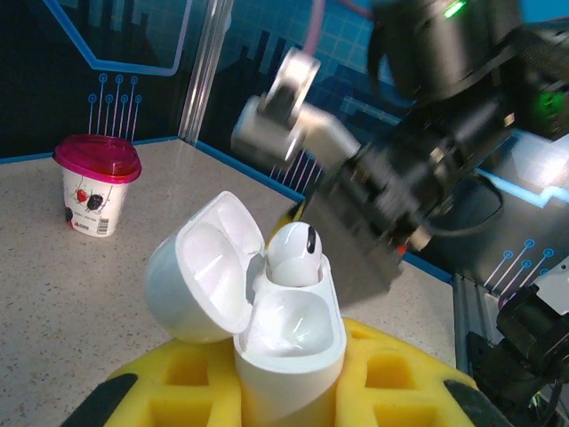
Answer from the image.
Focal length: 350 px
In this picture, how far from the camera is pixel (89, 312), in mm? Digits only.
348
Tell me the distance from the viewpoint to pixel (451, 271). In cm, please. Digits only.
74.6
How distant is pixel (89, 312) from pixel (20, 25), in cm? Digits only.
43.1
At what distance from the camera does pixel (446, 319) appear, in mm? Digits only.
569
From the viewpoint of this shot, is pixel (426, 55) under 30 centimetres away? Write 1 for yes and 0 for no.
1
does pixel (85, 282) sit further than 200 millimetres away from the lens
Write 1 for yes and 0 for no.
1
